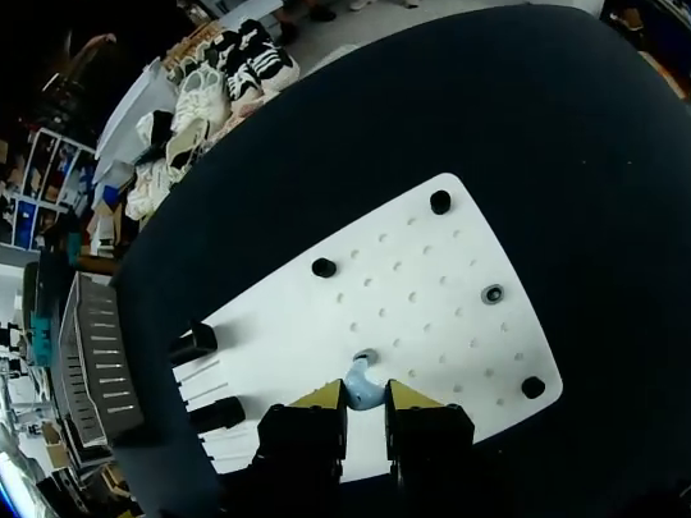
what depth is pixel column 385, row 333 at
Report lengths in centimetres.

about 15.2 centimetres

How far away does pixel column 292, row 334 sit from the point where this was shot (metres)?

about 0.173 metres

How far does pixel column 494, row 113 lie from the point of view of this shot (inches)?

about 6.2 inches

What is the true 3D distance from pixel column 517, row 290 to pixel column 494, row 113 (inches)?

about 5.2 inches

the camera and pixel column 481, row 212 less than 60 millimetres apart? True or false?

false

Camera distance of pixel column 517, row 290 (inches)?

about 5.1 inches

